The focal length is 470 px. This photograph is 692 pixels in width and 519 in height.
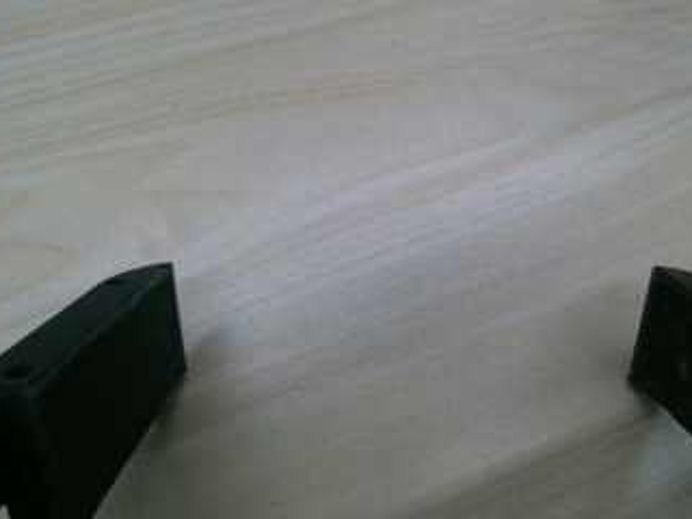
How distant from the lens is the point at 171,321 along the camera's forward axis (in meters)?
0.087

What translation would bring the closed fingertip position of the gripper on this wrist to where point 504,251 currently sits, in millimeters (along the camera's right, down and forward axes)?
(25, -9, 2)

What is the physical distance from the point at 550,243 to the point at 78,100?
5.42 inches

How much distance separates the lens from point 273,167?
127mm

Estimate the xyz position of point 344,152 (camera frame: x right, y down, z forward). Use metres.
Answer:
(0.000, -0.029, 0.129)

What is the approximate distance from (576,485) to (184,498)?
0.261 feet

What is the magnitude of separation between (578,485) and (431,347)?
0.040 m

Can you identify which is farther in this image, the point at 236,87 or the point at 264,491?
the point at 236,87

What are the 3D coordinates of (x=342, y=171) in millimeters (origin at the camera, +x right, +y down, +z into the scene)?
(-1, -23, 126)

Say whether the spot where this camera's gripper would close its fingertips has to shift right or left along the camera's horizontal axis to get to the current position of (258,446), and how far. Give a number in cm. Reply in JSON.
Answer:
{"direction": "left", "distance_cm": 3.3}

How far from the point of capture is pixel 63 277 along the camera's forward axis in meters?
0.116

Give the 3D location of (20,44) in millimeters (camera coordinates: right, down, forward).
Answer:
(-101, -67, 150)

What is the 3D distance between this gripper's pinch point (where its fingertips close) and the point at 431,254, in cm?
1.1

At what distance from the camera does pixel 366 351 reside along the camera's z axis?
10.6cm

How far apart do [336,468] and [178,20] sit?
14.2 cm

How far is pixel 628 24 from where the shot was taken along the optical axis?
0.475 feet

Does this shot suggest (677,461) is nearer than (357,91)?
Yes

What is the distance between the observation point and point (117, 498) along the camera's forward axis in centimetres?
9.6

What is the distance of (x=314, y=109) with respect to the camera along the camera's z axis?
135 millimetres

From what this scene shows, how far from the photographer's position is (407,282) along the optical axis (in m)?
0.113

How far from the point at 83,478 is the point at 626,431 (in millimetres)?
101

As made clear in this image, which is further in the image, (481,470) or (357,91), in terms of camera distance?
(357,91)

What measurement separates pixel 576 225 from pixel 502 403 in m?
0.049

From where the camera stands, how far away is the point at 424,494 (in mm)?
94

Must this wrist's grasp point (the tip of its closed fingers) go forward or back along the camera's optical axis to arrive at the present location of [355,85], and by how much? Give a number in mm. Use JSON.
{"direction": "forward", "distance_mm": 25}
